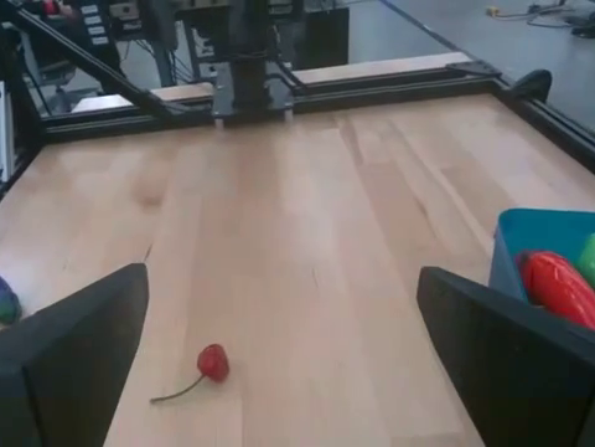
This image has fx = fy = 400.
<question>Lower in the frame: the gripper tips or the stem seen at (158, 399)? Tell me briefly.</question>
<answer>The stem seen at (158, 399) is lower in the frame.</answer>
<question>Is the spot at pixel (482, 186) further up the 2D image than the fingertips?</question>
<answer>Yes.</answer>
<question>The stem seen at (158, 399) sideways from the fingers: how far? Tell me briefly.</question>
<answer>0.078 m left or so.</answer>
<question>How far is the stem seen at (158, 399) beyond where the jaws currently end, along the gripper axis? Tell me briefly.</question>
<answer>0.130 m along the approach axis.</answer>
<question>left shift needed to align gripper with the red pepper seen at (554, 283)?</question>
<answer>no</answer>
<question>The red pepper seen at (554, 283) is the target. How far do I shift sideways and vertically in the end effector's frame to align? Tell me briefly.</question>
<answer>Shift 0.183 m right and 0.070 m down.</answer>
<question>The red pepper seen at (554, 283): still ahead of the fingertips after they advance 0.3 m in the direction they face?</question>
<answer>no</answer>
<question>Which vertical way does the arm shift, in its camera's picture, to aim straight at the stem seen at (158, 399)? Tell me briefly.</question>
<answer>I'd say down.</answer>
